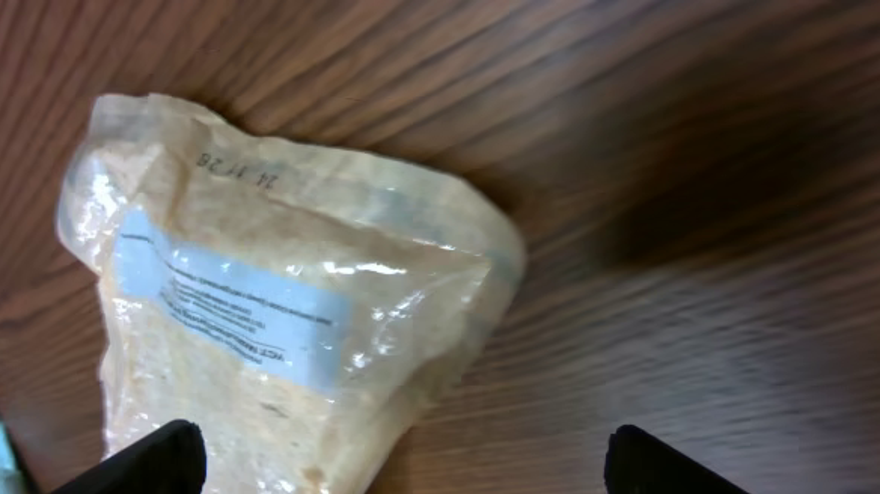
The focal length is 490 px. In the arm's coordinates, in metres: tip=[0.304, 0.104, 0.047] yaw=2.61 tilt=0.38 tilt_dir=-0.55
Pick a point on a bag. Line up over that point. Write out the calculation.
Bag: at (308, 265)
Where the gripper would land: (465, 343)
Gap right in the picture ~ -0.039 m
Gap up in the picture ~ 0.021 m
Picture right, in the arm's axes = (cos(yaw), sin(yaw)) = (cos(2.61), sin(2.61)) = (-0.862, 0.507)
Picture up, in the arm's axes = (-sin(yaw), cos(yaw)) = (-0.507, -0.862)
Move = gap right * picture right + gap up * picture up = -0.039 * (-0.862, 0.507) + 0.021 * (-0.507, -0.862) = (0.023, -0.038) m
New position = tip + move = (0.304, 0.104) + (0.023, -0.038) = (0.327, 0.066) m
Distance to move = sqrt(0.023**2 + (-0.038)**2) = 0.044 m
Lined up before moving (within 0.02 m)? 0.044 >= 0.02, so no
